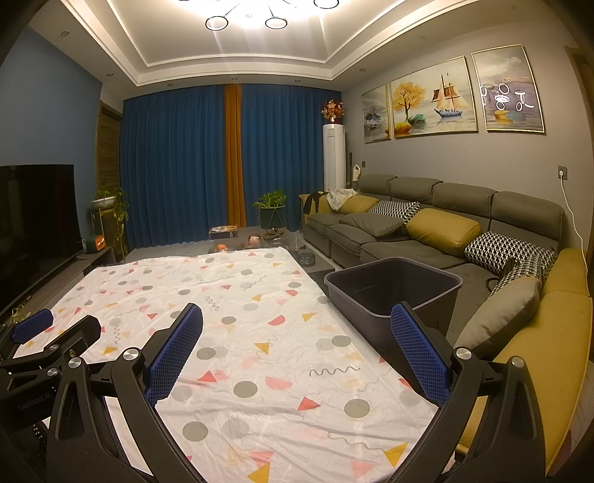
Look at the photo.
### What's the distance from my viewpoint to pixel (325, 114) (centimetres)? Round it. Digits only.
326

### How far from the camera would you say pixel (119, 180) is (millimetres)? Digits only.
2640

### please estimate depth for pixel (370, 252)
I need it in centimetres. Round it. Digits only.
162

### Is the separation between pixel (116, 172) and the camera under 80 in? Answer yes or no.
no

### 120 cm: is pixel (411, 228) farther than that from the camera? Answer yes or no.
yes

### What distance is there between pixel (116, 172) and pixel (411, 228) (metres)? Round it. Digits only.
3.86

